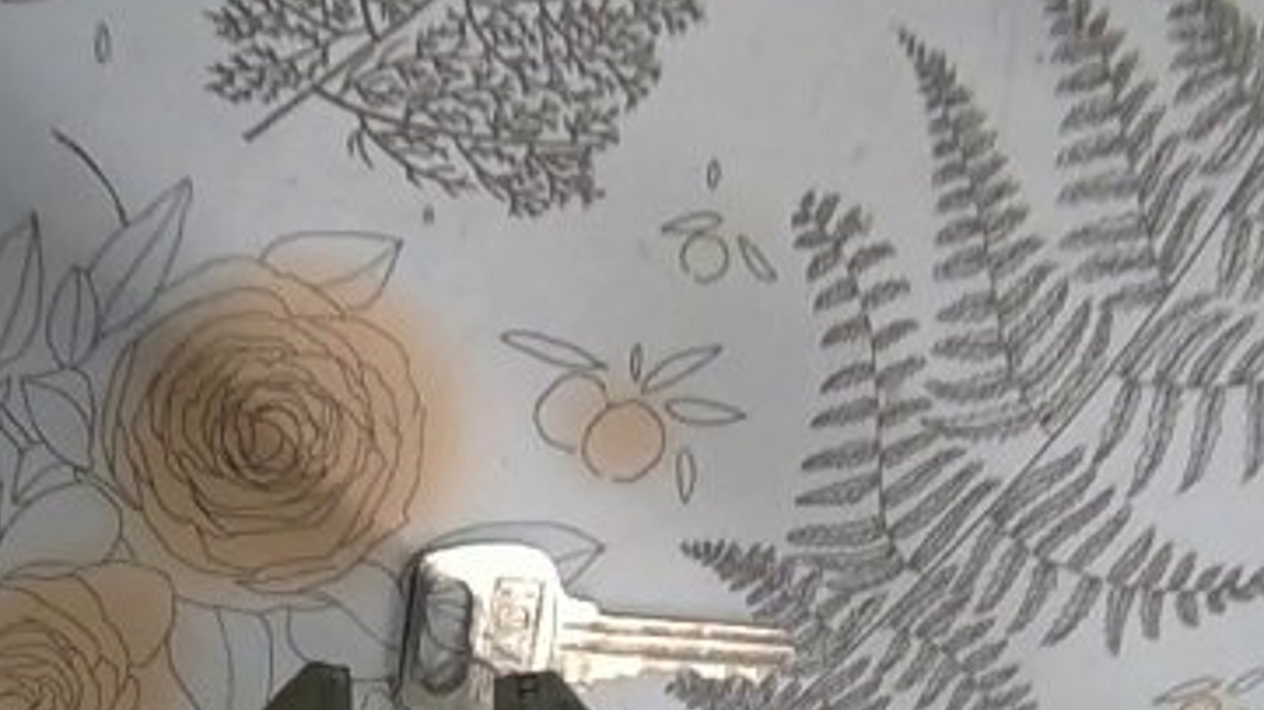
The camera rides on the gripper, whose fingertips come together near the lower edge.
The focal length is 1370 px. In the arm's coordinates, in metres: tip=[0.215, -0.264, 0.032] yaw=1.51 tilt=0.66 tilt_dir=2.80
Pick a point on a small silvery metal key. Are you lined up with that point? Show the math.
Small silvery metal key: pixel (488, 613)
Spot straight below the gripper: (376, 633)
Offset right in the picture ≈ 0.015 m
Offset up in the picture ≈ 0.002 m
Picture right, in the arm's axes = (cos(yaw), sin(yaw)) = (cos(1.51), sin(1.51)) = (0.061, 0.998)
Picture up, in the arm's axes = (-sin(yaw), cos(yaw)) = (-0.998, 0.061)
Move = offset right × picture right + offset up × picture up = 0.015 × (0.061, 0.998) + 0.002 × (-0.998, 0.061) = (-0.001, 0.015) m
New position = tip + move = (0.215, -0.264) + (-0.001, 0.015) = (0.214, -0.249) m
Length of the move = √((-0.001)² + 0.015²) = 0.015 m
Lined up (within 0.02 m)? 0.015 < 0.02, so yes
